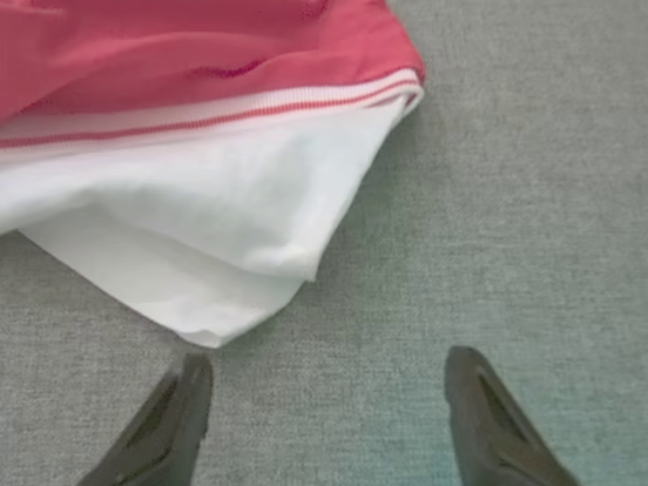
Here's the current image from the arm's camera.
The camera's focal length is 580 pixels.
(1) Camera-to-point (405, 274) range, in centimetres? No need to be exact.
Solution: 16 cm
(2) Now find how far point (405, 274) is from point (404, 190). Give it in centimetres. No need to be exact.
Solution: 3 cm
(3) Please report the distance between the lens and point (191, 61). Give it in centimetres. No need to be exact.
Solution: 17 cm
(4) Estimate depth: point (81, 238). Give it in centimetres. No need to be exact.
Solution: 16 cm
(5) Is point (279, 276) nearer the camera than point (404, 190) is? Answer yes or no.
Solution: Yes
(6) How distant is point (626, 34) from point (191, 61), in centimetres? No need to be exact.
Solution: 15 cm
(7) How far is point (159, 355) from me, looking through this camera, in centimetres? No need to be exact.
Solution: 14 cm
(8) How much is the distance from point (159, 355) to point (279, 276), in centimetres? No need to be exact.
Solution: 4 cm
